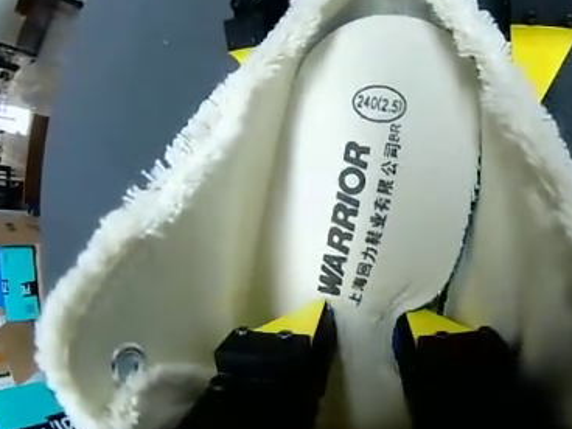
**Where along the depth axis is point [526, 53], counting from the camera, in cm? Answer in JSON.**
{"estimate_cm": 6.1}

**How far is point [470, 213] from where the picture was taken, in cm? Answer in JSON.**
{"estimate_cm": 8.0}

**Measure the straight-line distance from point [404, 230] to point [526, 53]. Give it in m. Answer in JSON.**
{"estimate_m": 0.061}

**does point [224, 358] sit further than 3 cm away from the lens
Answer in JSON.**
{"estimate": true}

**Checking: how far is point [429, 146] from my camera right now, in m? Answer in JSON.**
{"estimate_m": 0.084}

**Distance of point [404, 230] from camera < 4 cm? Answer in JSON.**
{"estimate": false}

